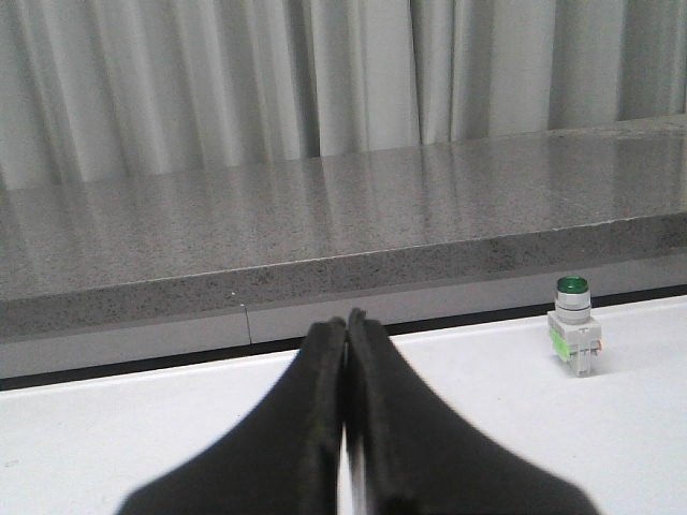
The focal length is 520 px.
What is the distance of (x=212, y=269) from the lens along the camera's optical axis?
517mm

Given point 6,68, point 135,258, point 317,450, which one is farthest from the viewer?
point 6,68

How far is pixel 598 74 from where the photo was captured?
1.188 meters

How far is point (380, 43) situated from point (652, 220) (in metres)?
0.700

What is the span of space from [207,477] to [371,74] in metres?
1.097

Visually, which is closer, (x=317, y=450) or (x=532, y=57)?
(x=317, y=450)

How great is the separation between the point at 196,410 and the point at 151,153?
2.595ft

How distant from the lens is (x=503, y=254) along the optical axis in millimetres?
525

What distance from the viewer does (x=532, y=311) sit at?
22.21 inches

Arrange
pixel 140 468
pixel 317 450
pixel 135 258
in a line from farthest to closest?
pixel 135 258 > pixel 140 468 > pixel 317 450

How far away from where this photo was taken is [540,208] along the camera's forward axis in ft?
1.939

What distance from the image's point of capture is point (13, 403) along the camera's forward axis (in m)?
0.501

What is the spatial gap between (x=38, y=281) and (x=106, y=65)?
27.07 inches

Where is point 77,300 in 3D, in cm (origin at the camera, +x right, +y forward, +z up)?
(-25.3, 50.4, -6.4)

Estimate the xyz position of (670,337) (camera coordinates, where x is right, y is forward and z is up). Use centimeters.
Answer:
(30.2, 49.1, -9.6)

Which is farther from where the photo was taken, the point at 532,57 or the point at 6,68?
the point at 532,57

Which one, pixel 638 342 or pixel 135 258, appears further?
pixel 135 258

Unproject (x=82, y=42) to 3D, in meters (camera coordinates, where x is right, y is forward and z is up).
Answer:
(-0.517, 1.046, 0.377)

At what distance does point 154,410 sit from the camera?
467 millimetres

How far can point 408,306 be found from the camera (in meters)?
0.550

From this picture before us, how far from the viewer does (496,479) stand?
6.2 centimetres

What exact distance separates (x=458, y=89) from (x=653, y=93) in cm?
46.2

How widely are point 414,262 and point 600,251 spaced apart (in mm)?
189
